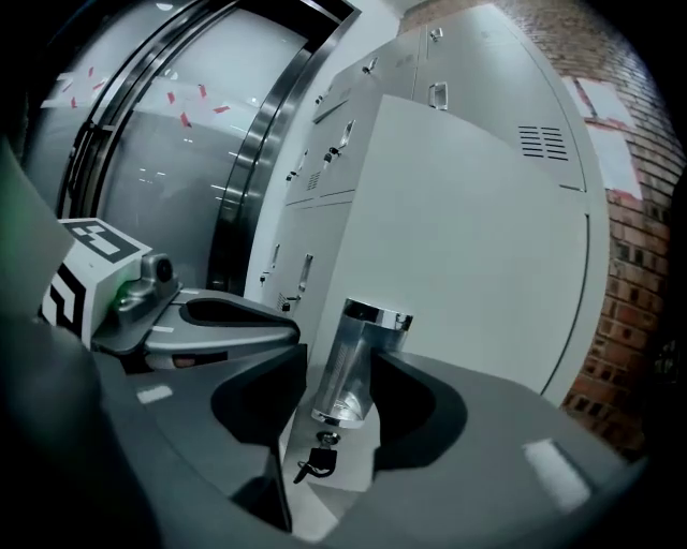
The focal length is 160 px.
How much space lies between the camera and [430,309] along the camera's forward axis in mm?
204

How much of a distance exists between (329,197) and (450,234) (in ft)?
1.120

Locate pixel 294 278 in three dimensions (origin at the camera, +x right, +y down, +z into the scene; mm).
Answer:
(-155, 28, 501)

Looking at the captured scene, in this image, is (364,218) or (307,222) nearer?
(364,218)

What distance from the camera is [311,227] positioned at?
18.83 inches

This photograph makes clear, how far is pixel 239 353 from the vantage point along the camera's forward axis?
8.0 centimetres

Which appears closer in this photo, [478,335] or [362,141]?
[478,335]

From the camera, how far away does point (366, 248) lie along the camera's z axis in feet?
1.015

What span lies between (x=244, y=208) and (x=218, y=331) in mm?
821

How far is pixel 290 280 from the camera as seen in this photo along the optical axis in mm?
522

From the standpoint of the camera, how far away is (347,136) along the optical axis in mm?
427

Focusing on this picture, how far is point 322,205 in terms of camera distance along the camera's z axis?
0.456 metres

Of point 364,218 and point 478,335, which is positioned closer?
point 478,335

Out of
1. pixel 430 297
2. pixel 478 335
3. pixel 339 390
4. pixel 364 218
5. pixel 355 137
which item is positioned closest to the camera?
pixel 339 390

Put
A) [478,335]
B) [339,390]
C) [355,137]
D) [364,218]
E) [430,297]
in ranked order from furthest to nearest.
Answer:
[355,137] → [364,218] → [430,297] → [478,335] → [339,390]

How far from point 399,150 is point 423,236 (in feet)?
0.657

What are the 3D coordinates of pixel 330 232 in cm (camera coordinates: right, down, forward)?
(-3.4, -9.5, 40.6)

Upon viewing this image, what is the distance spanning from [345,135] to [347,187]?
228mm

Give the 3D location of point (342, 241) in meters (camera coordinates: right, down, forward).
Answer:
(-0.001, -0.063, 0.362)

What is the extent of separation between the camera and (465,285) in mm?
176

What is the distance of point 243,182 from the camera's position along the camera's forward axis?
2.271 ft

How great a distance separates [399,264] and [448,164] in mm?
184

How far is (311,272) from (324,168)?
1.150 feet
